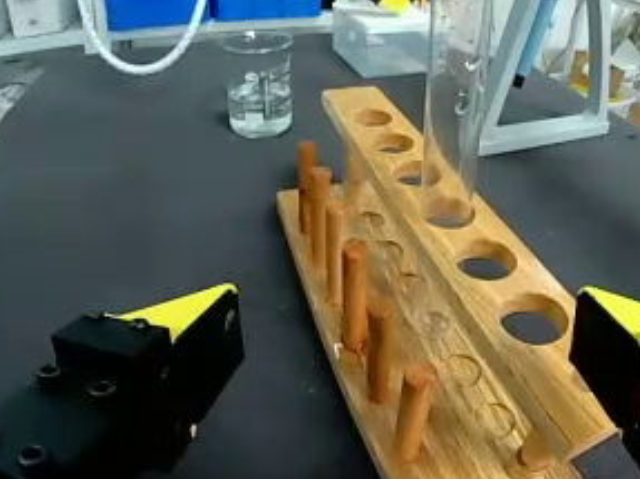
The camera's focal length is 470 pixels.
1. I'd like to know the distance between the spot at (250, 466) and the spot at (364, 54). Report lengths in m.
0.462 meters
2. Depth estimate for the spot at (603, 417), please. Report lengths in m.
0.103 meters
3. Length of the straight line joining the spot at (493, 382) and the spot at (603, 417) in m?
0.093 meters
